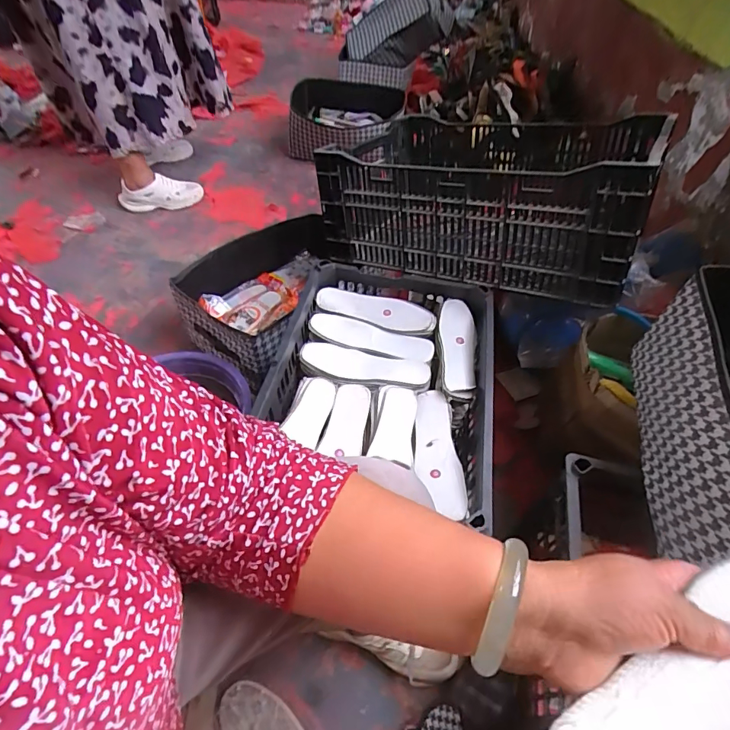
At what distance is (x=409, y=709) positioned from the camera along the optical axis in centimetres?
63.9

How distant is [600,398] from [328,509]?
0.58 metres

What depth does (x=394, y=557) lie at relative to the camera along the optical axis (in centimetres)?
25.6

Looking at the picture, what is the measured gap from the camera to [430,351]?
2.613 feet

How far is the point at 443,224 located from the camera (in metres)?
0.83

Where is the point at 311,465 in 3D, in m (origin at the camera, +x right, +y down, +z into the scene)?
(-0.037, 0.070, 0.302)

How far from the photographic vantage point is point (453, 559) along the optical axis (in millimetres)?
253

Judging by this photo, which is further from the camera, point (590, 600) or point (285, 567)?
point (285, 567)

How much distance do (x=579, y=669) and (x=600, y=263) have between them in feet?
2.06

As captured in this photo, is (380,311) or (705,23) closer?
(380,311)

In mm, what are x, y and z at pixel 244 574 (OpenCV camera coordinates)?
(-76, 132, 277)

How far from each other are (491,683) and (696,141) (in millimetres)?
1271

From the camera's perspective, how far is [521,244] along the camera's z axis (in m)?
0.76

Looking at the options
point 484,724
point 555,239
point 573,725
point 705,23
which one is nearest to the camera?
point 573,725

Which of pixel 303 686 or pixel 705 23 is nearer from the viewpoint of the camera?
pixel 303 686

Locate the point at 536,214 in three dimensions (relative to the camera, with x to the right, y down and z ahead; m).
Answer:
(0.279, -0.244, 0.711)

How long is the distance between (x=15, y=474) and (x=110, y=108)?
1619 millimetres

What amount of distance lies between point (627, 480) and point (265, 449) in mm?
534

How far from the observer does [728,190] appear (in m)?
0.97

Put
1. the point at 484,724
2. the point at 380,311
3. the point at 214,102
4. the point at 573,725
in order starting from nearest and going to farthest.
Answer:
the point at 573,725
the point at 484,724
the point at 380,311
the point at 214,102

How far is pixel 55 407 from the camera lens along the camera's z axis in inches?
7.04

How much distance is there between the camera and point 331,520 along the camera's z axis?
0.27 meters

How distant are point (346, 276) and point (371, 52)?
1.57 metres
